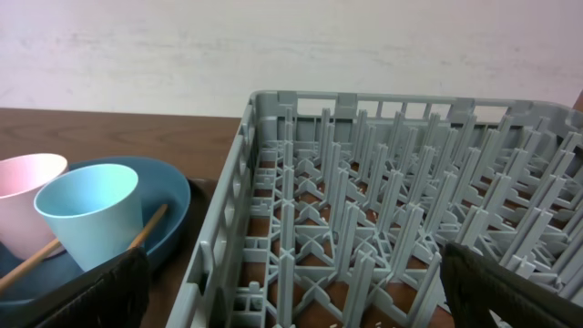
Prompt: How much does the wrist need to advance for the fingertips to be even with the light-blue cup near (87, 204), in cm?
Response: 16.6 centimetres.

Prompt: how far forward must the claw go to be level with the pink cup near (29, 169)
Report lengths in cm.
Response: 18.9 centimetres.

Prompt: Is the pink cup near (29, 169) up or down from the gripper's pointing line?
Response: Down.

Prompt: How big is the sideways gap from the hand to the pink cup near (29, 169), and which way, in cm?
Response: Left 26.0 centimetres.

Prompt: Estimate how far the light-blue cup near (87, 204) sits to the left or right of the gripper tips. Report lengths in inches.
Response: Left 7.6 inches.

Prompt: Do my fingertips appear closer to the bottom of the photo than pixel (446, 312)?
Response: No.

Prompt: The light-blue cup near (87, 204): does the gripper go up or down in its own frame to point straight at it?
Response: Down.

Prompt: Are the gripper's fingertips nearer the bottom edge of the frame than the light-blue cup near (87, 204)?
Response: Yes.

